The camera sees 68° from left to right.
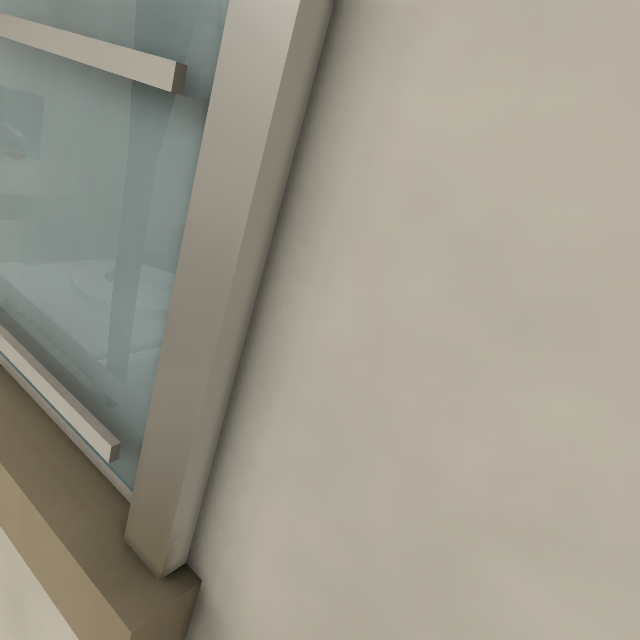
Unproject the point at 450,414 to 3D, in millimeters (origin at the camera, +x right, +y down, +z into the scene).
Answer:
(47, 34, 170)

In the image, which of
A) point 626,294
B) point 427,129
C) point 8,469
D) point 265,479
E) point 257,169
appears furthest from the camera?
point 8,469

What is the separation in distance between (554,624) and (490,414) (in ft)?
0.24

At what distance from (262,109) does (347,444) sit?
137 millimetres

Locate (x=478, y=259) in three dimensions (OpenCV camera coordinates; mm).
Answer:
(53, -20, 157)

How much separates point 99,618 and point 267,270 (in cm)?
20.7

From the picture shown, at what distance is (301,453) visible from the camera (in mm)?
214

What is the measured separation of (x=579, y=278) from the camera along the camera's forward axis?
0.462 feet

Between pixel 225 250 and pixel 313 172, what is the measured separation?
49 mm

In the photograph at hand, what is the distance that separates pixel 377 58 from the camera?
16.8cm

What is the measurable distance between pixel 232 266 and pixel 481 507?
5.24 inches

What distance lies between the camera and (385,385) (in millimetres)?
184

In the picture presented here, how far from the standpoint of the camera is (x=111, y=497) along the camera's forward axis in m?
0.30

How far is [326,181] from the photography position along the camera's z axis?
0.615ft

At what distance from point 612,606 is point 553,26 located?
0.18m

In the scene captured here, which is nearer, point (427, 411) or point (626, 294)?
point (626, 294)

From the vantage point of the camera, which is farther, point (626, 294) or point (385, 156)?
point (385, 156)

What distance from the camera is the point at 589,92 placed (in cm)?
13.3

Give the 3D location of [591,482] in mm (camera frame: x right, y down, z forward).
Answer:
(84, 50, 146)

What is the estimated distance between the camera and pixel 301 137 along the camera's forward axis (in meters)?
0.19

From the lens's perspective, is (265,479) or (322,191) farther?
(265,479)

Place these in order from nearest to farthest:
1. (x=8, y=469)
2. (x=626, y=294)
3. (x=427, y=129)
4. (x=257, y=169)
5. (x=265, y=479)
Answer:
(x=626, y=294) → (x=427, y=129) → (x=257, y=169) → (x=265, y=479) → (x=8, y=469)

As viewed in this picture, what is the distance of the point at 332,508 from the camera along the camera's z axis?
0.21 meters
